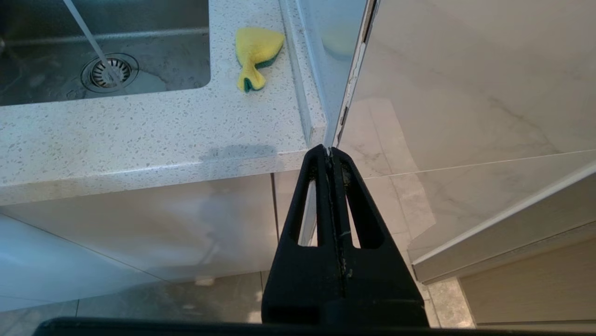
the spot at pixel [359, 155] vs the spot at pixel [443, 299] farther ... The spot at pixel [443, 299]
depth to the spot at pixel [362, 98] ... 22 centimeters
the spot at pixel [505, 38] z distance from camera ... 19 centimeters
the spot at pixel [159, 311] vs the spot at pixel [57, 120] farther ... The spot at pixel [159, 311]
